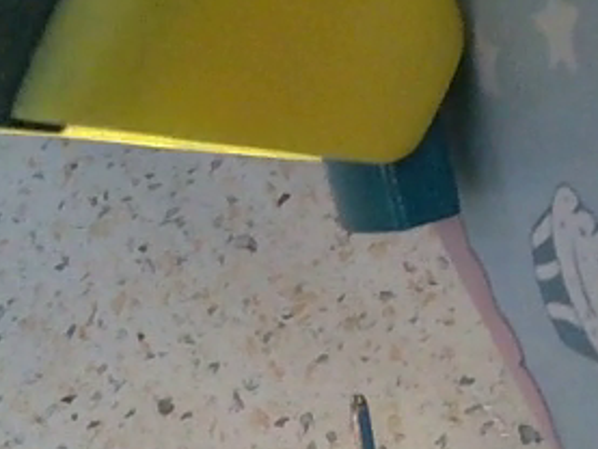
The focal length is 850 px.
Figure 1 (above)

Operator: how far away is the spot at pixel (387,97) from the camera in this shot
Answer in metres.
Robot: 0.079 m
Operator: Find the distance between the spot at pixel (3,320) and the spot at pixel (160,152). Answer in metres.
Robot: 0.051 m
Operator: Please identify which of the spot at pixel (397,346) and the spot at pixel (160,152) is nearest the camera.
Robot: the spot at pixel (397,346)
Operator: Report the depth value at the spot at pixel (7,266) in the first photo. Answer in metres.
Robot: 0.200 m
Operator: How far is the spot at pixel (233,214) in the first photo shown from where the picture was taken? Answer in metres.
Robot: 0.182 m
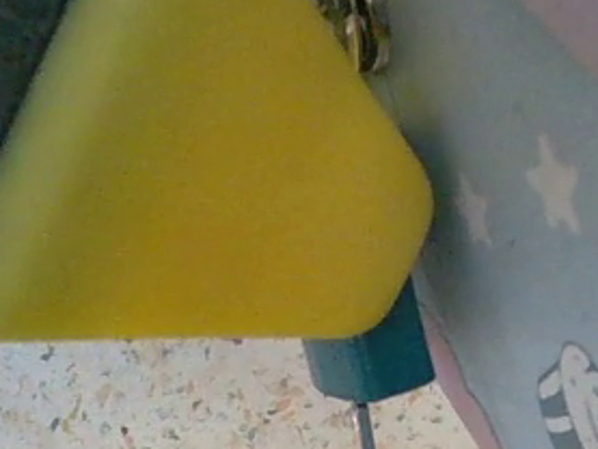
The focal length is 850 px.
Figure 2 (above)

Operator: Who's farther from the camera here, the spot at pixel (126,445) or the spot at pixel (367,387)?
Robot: the spot at pixel (126,445)
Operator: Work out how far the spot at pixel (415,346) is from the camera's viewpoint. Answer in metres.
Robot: 0.080 m
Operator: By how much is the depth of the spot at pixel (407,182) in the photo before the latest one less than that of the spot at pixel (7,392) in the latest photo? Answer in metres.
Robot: 0.103 m
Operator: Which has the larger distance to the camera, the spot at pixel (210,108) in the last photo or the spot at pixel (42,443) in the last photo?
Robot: the spot at pixel (42,443) in the last photo
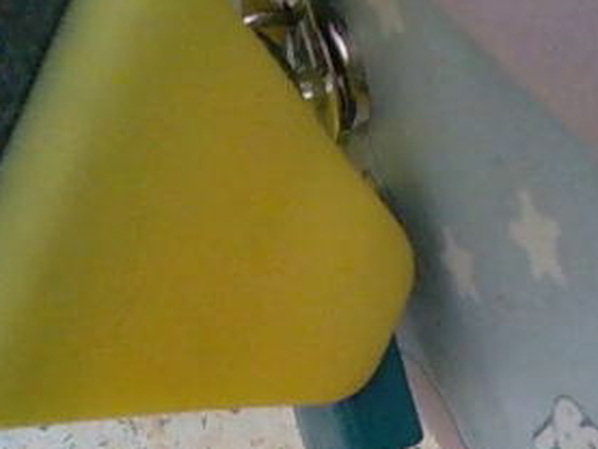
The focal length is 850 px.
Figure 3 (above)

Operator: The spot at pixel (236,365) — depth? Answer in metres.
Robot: 0.064 m
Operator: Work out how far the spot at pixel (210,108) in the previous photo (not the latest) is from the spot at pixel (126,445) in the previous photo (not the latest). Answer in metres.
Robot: 0.125 m
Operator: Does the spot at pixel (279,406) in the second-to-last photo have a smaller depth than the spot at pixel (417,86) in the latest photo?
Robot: no
